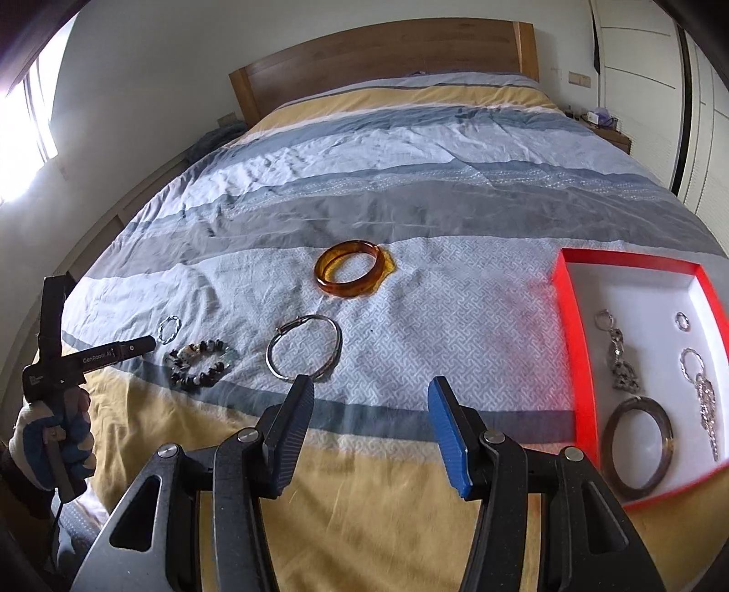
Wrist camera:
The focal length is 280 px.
Prompt: Depth-wise, which is further back, the surface at <319, 223> or the surface at <521, 138>?
Response: The surface at <521, 138> sits farther back.

Prompt: How far from the surface at <521, 138> is the bedspread @ <455, 181> in centimetres?
Response: My estimate is 35.2 centimeters.

Prompt: If I'm looking through this camera, how far away is the bedspread @ <455, 181> in centimetres?
Response: Looks like 37.7 centimeters.

Prompt: Estimate the distance between the camera and the surface at <269, 214>. In centimetres, please.
Response: Its depth is about 42.3 centimeters.

